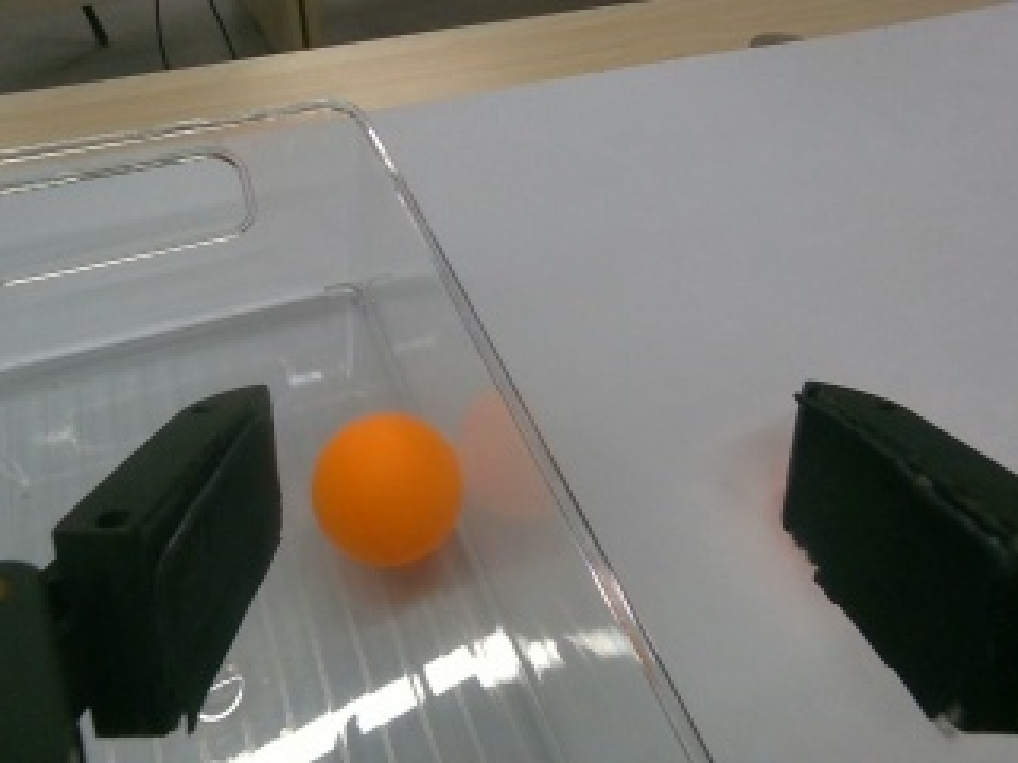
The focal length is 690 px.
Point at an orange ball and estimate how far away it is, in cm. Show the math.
Pixel: (386, 488)
Endpoints: (388, 414), (388, 567)
Span in pixels = 567 - 414 = 153 px
Physical span ≈ 4.0 cm
Depth = focal length × physical span / span in pixels = 690 × 4.0 / 153 = 18.0 cm
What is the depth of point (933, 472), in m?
0.07
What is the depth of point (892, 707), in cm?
18.6
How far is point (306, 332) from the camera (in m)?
0.25
